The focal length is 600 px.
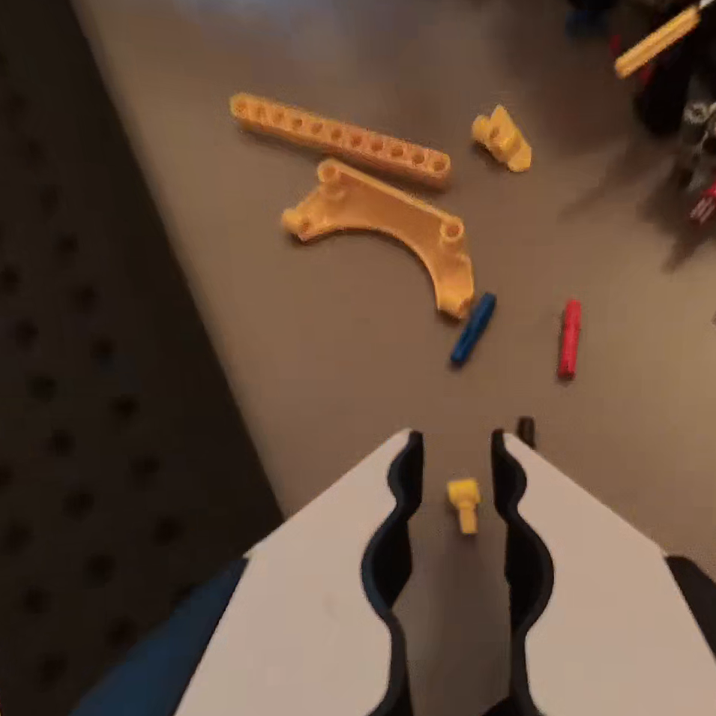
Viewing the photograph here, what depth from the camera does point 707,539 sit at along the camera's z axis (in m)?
0.149

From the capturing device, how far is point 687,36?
17.4 centimetres

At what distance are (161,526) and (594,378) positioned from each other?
0.453ft

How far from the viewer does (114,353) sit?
21.5 cm

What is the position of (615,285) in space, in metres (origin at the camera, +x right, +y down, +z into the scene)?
(0.082, -0.021, 0.189)

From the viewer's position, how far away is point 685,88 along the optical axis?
18.7 cm

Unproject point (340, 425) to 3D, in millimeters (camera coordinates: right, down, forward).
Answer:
(-4, 25, 201)

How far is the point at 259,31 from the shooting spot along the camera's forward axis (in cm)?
27.7

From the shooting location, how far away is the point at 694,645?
0.066 metres

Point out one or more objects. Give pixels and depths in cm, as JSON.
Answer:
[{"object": "long yellow beam", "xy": [339, 140], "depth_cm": 23.6}, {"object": "curved yellow panel", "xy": [393, 226], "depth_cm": 21.8}, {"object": "small yellow connector", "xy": [464, 504], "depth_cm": 17.0}, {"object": "red pin", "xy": [568, 339], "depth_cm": 18.2}, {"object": "blue pin", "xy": [472, 328], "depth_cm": 19.3}]

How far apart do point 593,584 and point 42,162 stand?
0.243 m

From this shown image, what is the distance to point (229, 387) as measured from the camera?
215 mm

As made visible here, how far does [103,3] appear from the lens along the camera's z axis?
12.17 inches
